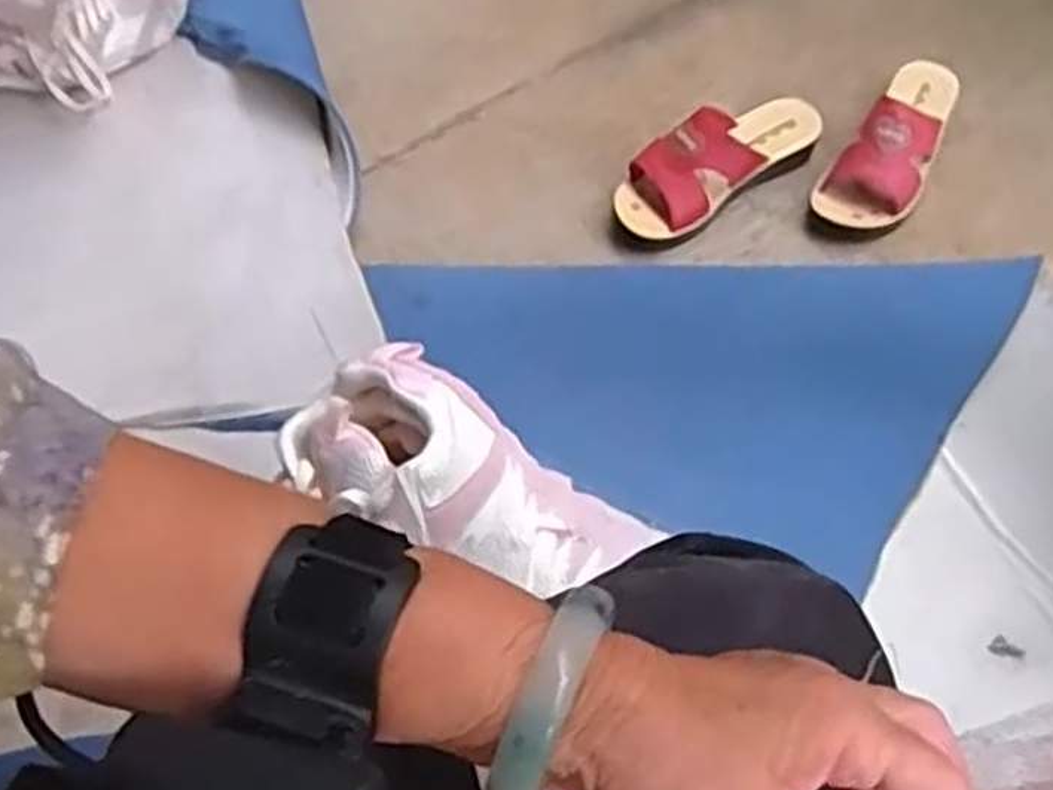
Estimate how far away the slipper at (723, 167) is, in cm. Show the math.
Opposite edges: (621, 229), (804, 100)
Physical size across the view ≈ 20.9 cm
Size in the image = √((804 − 621)² + (229 − 100)²) = 224 px
Focal length ≈ 1070 px
Depth = focal length × physical size / size in the image = 1070 × 20.9 / 224 = 99.8 cm
